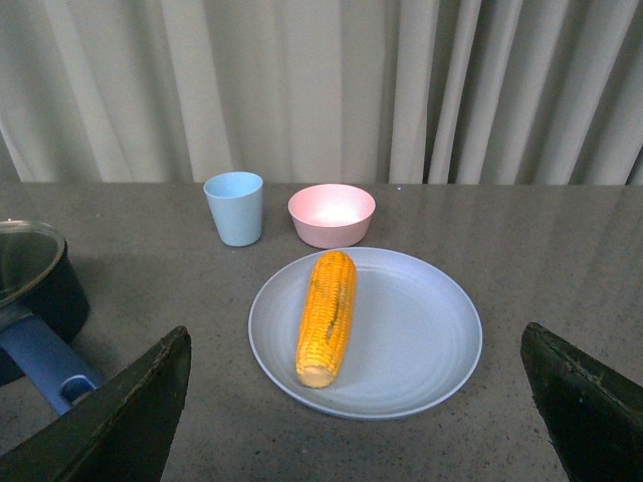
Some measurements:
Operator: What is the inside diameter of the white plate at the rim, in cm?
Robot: 20.5
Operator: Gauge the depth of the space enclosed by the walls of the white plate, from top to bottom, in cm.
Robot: 2.4
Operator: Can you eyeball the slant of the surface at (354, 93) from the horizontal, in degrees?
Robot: 86
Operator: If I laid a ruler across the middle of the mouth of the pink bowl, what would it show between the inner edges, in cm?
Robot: 11.2
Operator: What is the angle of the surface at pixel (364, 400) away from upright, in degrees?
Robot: 87
